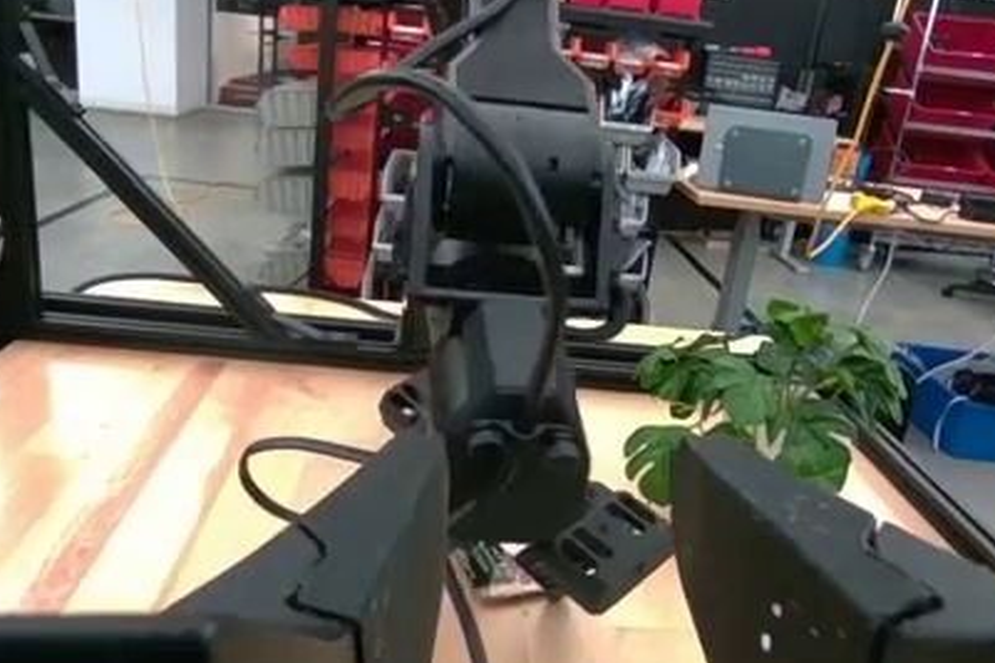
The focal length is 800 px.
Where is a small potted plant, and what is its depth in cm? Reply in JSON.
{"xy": [787, 398], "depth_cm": 51.9}
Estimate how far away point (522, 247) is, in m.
0.310
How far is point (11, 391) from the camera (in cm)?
60.3
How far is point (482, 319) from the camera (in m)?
0.294
